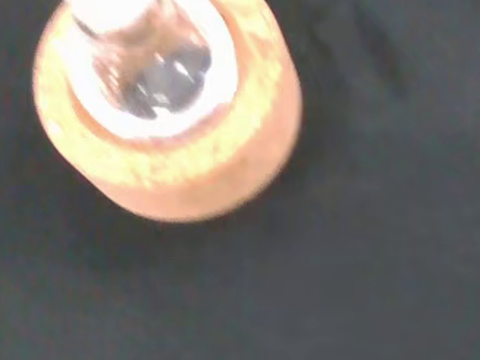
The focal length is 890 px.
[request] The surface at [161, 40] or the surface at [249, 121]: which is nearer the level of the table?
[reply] The surface at [249, 121]
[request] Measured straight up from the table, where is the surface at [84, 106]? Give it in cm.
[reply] 3.1 cm
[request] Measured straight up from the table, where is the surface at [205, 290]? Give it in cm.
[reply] 0.0 cm
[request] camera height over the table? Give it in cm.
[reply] 27.2 cm
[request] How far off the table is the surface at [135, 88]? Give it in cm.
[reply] 3.7 cm
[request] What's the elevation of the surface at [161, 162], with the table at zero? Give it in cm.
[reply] 2.8 cm
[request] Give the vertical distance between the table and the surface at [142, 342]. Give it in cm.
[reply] 0.0 cm
